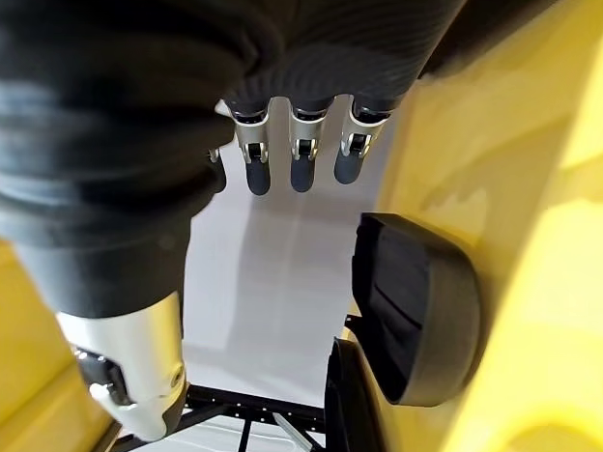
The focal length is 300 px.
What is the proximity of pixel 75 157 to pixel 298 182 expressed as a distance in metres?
0.154

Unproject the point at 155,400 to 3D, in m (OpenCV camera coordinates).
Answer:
(-0.037, 0.045, 0.075)

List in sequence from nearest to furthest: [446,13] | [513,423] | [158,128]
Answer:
[158,128] → [446,13] → [513,423]

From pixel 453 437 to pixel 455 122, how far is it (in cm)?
22.7

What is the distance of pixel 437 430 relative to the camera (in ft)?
0.694

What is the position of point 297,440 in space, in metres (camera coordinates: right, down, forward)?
(-0.008, 0.417, 0.576)

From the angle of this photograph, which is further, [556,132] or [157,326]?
[556,132]

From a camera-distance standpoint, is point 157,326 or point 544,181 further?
point 544,181

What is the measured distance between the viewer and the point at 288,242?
30.71 inches

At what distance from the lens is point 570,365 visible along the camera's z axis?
5.01 inches

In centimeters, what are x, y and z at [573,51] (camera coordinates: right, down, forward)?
(12.7, -8.1, 15.0)

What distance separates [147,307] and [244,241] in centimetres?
73.6

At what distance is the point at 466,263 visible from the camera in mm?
179

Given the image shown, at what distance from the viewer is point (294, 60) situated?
0.260 feet

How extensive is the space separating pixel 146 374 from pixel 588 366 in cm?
15.7

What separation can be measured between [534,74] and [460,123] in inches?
2.82

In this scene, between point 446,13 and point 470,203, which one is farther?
point 470,203

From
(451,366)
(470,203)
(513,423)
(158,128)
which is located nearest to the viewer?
(158,128)

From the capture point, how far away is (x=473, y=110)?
23.0 centimetres

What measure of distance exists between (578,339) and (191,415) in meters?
0.607

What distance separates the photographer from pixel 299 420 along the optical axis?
599 millimetres

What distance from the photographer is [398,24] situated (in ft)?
0.236

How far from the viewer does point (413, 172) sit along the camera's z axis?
12.65 inches
